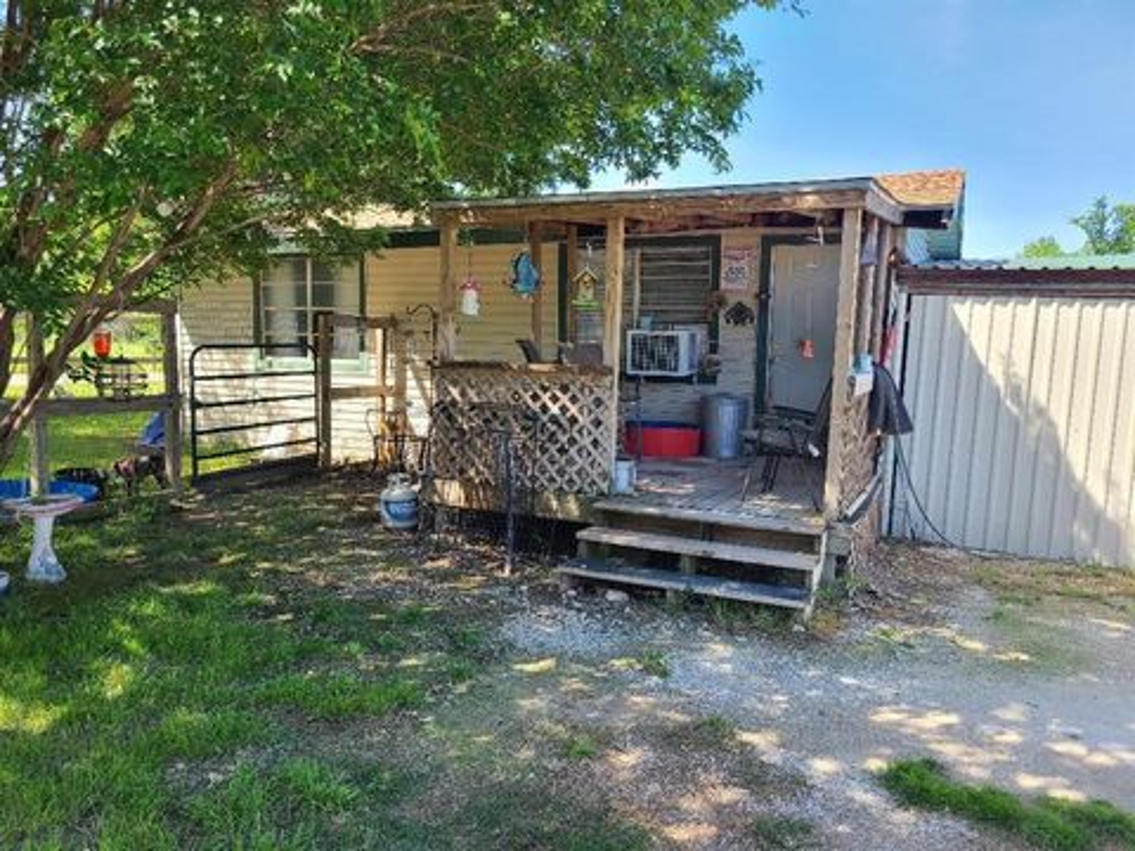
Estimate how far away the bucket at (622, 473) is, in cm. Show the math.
Edge pixels: (625, 458), (623, 494)
Real size ≈ 27.0 cm
Size in pixels = √((625 − 623)² + (494 − 458)²) = 36 px
Focal length ≈ 850 px
Depth = focal length × real size / size in pixels = 850 × 27.0 / 36 = 637.5 cm
